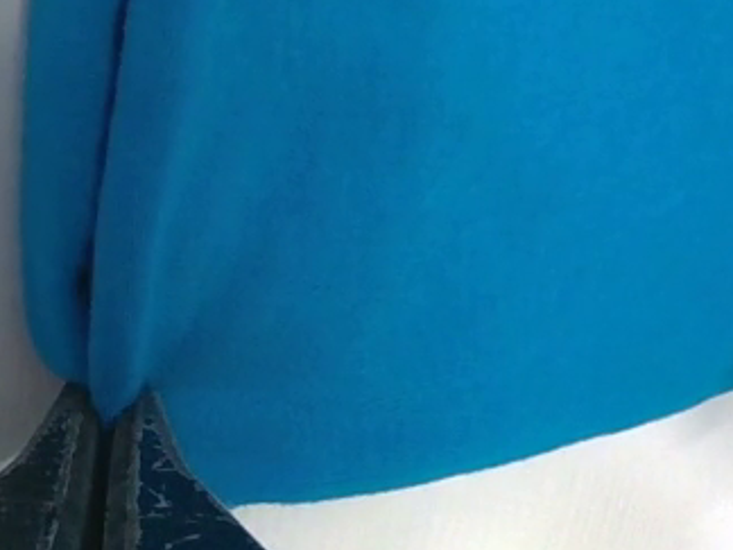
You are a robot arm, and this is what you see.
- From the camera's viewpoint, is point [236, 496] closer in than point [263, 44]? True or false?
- false
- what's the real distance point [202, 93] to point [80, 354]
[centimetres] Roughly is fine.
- around 4 cm
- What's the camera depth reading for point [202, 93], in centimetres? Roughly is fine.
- around 13 cm
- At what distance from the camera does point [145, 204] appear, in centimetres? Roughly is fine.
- around 13 cm
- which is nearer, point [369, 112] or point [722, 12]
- point [369, 112]
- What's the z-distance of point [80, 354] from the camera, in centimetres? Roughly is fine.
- around 14 cm
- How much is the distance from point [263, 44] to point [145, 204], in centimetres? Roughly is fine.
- around 3 cm
